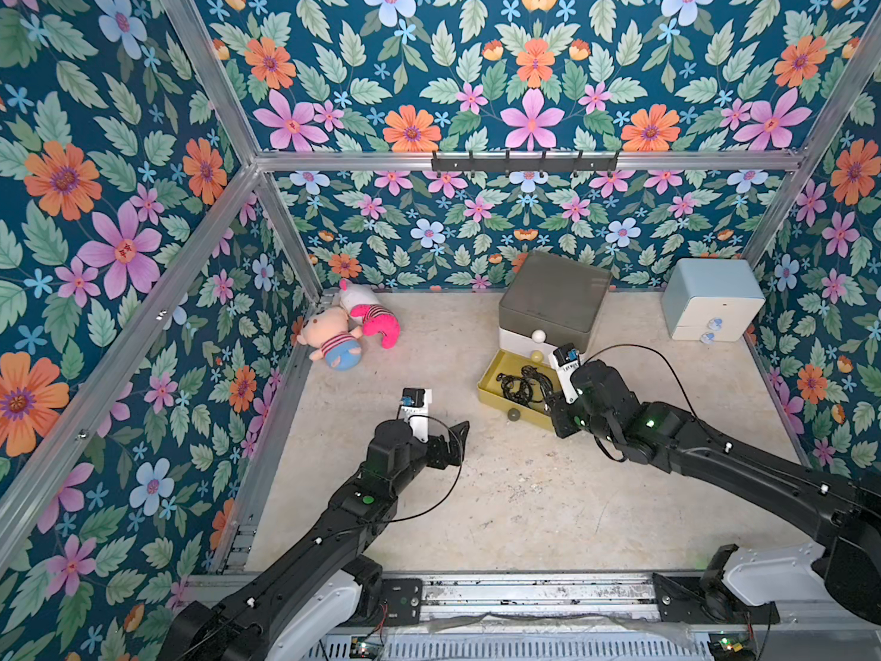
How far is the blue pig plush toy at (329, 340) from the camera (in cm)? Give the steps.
Physical size ≈ 12.5 cm
Opposite edges: (308, 358), (350, 323)
Size in the image = √((350 − 308)² + (358 − 323)²) = 55 px
Focal length ≈ 440 px
Distance = focal length × physical size ÷ size in the image = 440 × 12.5 ÷ 55 = 100.0 cm
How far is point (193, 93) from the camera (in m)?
0.792
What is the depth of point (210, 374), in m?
0.855
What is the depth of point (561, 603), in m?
0.764
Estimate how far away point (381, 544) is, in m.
0.824
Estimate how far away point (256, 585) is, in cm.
47.1
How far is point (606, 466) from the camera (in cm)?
90.5
